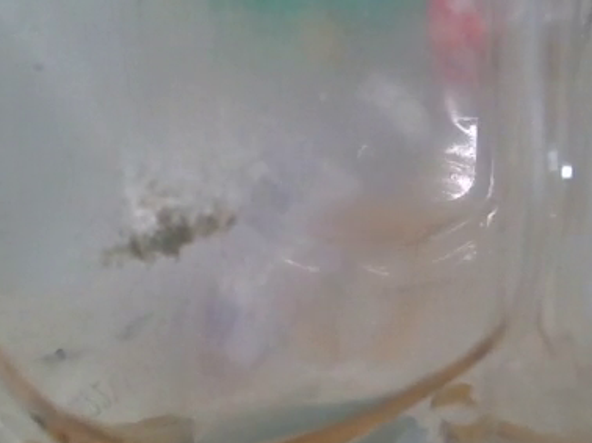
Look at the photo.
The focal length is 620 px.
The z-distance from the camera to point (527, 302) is 10.6 in.
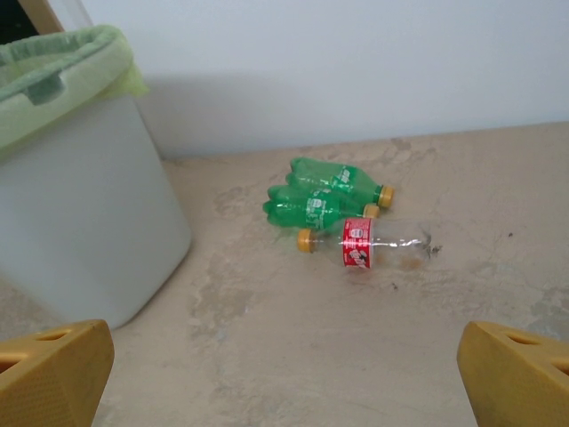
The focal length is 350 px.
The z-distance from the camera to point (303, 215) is 19.0 in.
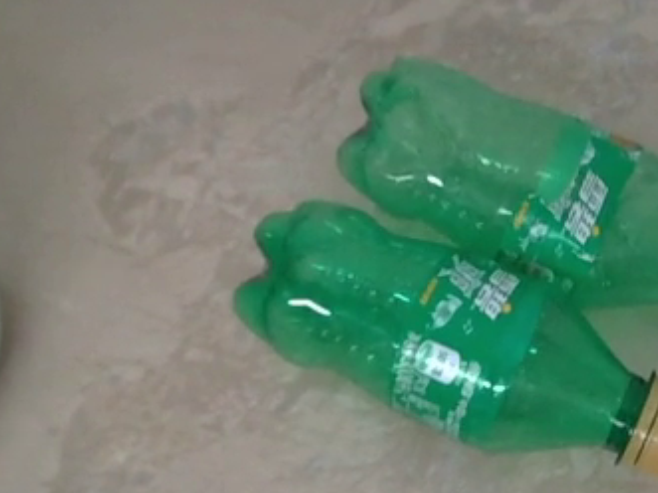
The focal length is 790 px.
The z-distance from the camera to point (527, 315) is 9.6 in.
